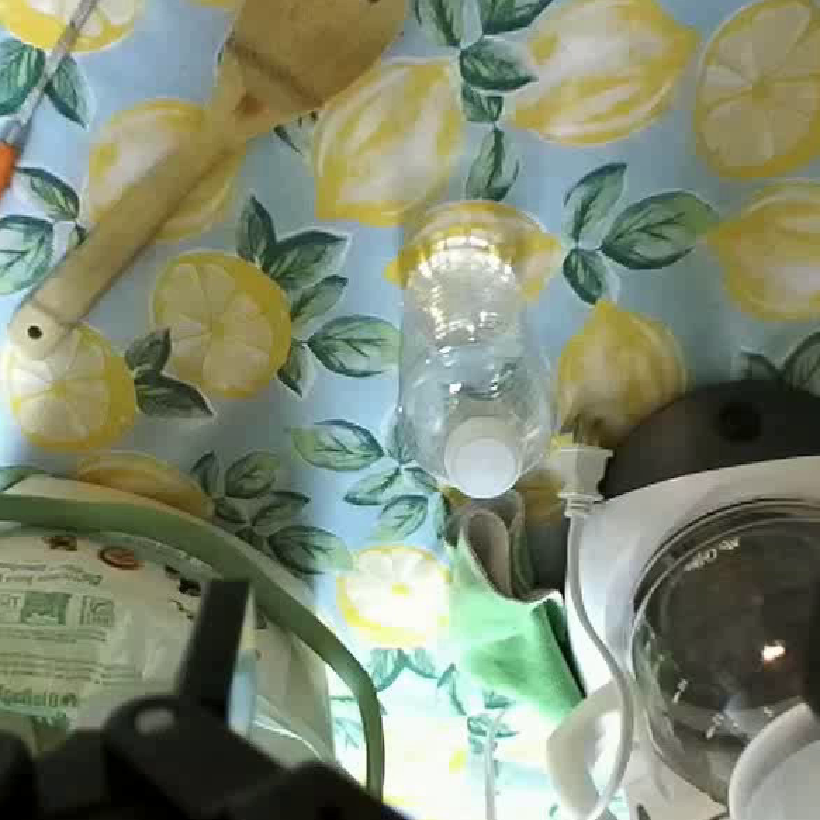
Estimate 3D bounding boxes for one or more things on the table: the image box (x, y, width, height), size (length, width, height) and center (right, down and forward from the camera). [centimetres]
- clear plastic bottle: [399, 238, 155, 260], [5.5, 4.4, 18.8], [2.4, -2.8, 45.4] cm

